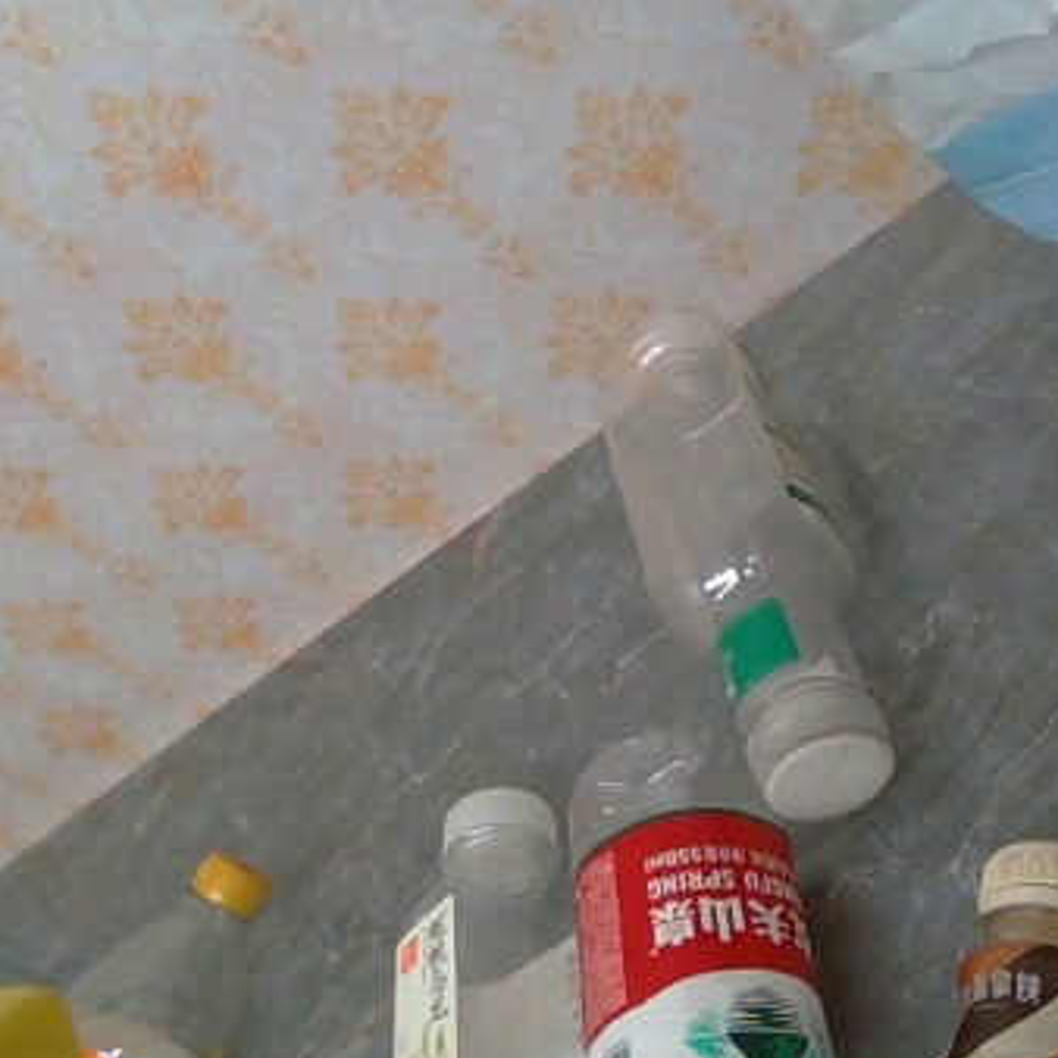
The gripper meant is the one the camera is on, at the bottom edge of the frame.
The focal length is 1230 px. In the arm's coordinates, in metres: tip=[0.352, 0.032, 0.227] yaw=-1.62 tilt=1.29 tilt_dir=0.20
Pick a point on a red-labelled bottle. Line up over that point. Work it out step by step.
Red-labelled bottle: at (705, 1022)
Where the gripper would land: right of the image
Offset right in the image ≈ -0.123 m
Offset up in the image ≈ 0.085 m
Image right, in the arm's axes = (cos(yaw), sin(yaw)) = (cos(-1.62), sin(-1.62)) = (-0.049, -0.999)
Image up, in the arm's axes = (-sin(yaw), cos(yaw)) = (0.999, -0.049)
Move = offset right × image right + offset up × image up = -0.123 × (-0.049, -0.999) + 0.085 × (0.999, -0.049) = (0.091, 0.119) m
Goal = tip + move = (0.352, 0.032) + (0.091, 0.119) = (0.443, 0.151) m
Length of the move = √(0.091² + 0.119²) = 0.150 m
Lined up to begin with (within 0.02 m)? 0.150 ≥ 0.02, so no
